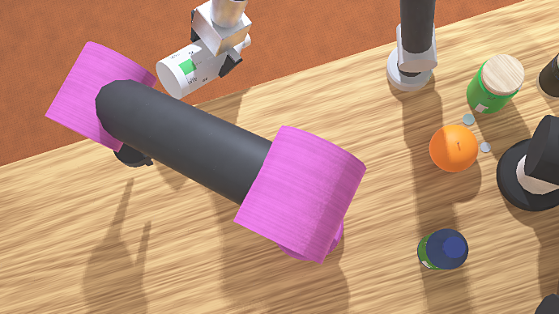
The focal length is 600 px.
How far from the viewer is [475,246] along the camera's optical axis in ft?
3.303

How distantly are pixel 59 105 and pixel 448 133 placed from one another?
603 mm

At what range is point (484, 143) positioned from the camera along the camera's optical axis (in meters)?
1.036

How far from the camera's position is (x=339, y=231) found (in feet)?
3.280

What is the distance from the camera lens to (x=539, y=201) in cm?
97.6

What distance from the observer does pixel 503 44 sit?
3.505 ft

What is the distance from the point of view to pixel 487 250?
100.3 cm

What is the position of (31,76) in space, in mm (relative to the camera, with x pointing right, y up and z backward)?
(-867, 282, -2112)

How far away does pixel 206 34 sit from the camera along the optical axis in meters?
0.897

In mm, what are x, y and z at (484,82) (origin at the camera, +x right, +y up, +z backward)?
(328, 118, -941)

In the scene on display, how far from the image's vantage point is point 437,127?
3.450ft

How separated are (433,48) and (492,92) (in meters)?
0.119

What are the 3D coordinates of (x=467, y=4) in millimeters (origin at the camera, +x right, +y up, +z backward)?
(638, 520, -2005)

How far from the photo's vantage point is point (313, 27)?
80.47 inches
